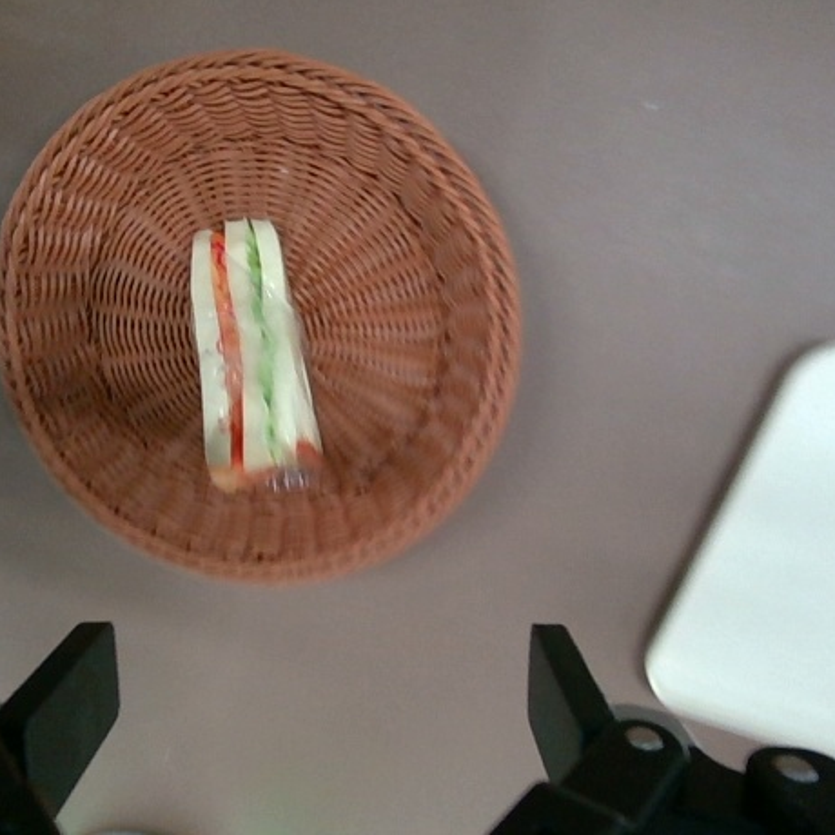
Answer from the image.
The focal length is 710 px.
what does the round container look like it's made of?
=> it looks like woven wicker or a plastic imitation of it.
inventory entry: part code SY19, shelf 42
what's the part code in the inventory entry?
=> the part code is SY19.
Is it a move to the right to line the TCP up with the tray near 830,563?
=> yes
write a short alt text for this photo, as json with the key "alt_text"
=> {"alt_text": "a wrapped sandwich in a round woven basket on a grey surface, with black gripper fingers at the bottom and a white object at the right"}
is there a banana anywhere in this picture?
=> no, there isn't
